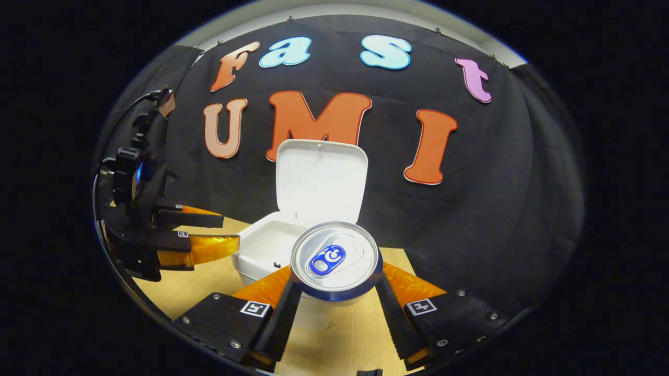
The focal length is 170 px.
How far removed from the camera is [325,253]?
11.1 cm

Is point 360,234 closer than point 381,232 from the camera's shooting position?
Yes

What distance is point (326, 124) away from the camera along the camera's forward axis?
1.631ft

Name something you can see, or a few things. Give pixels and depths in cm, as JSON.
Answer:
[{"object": "blue aluminium pop can", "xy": [336, 259], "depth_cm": 10.7}]

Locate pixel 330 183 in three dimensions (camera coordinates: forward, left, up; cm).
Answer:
(33.3, 1.1, 2.0)

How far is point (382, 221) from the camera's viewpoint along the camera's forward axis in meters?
0.65

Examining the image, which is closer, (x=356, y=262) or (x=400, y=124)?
(x=356, y=262)

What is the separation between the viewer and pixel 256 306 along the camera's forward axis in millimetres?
63

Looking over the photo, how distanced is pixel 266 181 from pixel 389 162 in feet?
1.55

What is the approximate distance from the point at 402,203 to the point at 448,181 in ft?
0.67

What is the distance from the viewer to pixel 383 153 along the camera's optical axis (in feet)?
1.73

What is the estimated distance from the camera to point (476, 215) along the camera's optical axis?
0.53 metres

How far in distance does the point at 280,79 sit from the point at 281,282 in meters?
0.66

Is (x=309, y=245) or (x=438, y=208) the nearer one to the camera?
(x=309, y=245)

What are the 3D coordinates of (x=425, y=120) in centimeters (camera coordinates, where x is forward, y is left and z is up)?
(44.8, -29.7, 26.8)

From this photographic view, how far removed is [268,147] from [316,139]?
19.2 centimetres

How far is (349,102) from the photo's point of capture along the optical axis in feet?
1.51

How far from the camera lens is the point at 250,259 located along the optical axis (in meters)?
0.19
